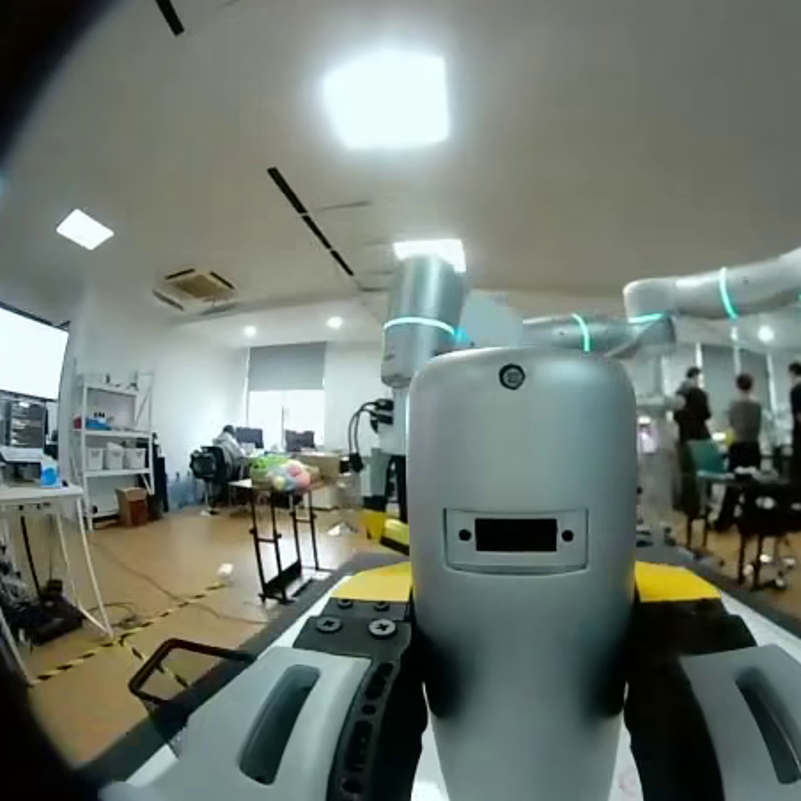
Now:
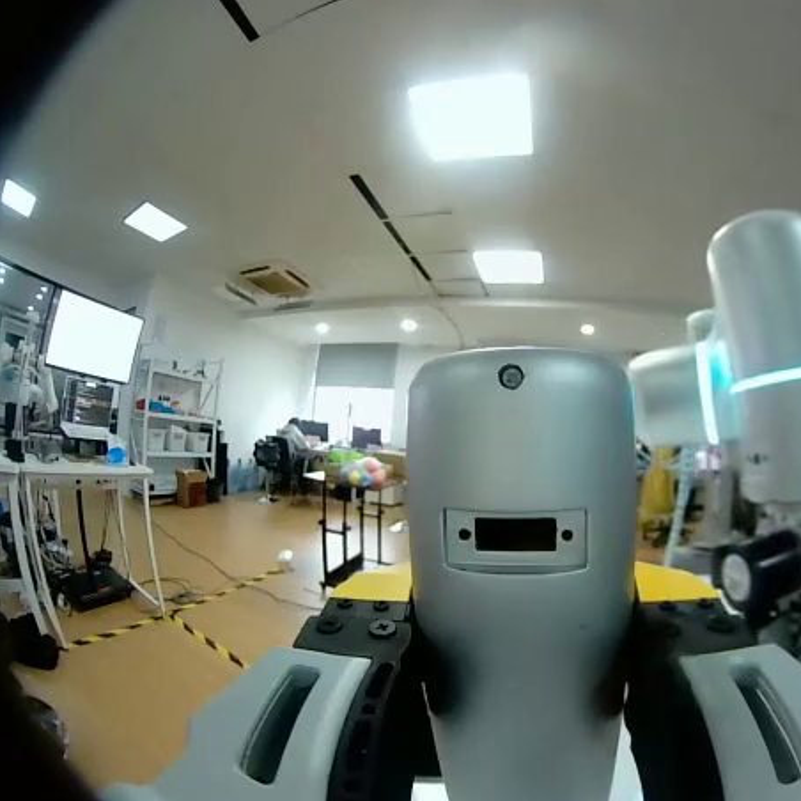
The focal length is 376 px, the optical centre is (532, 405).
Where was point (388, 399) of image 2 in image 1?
[320, 400]
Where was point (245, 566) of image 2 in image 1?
[187, 583]
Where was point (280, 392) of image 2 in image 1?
[213, 400]
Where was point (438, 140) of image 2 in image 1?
[354, 128]
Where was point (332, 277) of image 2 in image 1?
[257, 277]
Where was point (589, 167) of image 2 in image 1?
[507, 149]
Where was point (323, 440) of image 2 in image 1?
[258, 447]
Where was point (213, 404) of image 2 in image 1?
[147, 417]
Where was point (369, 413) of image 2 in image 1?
[302, 416]
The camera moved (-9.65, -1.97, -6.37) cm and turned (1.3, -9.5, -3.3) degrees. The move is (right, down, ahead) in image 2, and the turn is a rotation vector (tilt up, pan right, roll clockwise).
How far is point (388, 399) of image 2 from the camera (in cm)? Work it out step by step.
In image 1: (320, 400)
Lens distortion: too large to triangulate
Depth by eye ~ 521.7 cm
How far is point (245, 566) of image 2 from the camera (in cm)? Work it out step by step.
In image 1: (187, 583)
Lens distortion: too large to triangulate
Depth by eye ~ 186.3 cm
